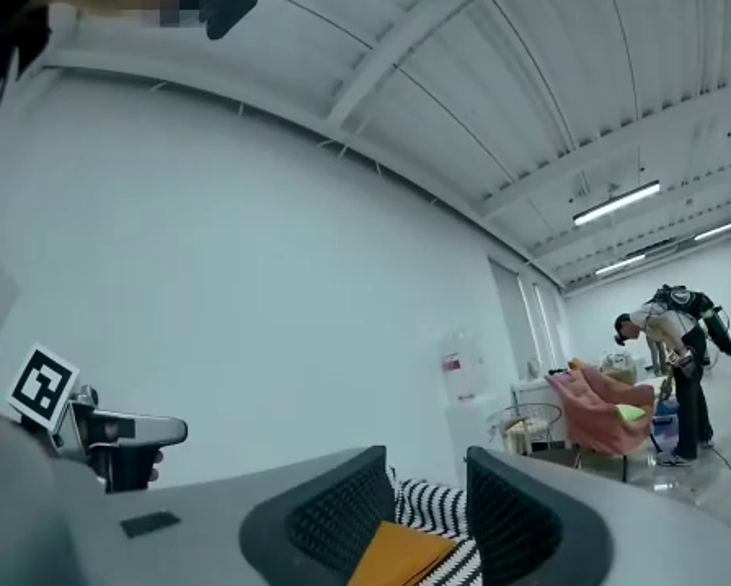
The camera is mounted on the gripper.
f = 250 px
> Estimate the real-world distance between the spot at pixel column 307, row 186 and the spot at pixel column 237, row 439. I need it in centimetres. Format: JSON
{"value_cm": 130.3}
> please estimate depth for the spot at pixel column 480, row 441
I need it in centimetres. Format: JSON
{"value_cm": 109.5}
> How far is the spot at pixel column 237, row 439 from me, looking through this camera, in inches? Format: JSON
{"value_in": 30.8}
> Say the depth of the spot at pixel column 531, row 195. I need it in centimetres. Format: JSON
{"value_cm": 198.0}
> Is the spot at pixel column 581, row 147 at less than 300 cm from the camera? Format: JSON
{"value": true}
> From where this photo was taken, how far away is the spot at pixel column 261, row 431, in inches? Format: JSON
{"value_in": 32.9}
